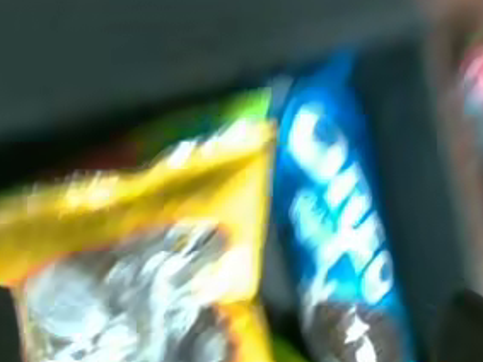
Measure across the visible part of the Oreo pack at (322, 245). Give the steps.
True size ≈ 4.6 cm
Edge pixels: (284, 254), (386, 232)
Size in the image = √((386 - 284)² + (254 - 232)²) = 104 px
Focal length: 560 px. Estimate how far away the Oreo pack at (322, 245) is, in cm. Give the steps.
Distance from the camera = focal length × true size / size in the image = 560 × 4.6 / 104 = 24.8 cm
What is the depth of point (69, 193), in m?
0.18
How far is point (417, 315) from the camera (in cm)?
24.7
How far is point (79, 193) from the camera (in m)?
0.18
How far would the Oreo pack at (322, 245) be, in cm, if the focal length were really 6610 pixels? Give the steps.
Distance from the camera = focal length × true size / size in the image = 6610 × 4.6 / 104 = 292.4 cm
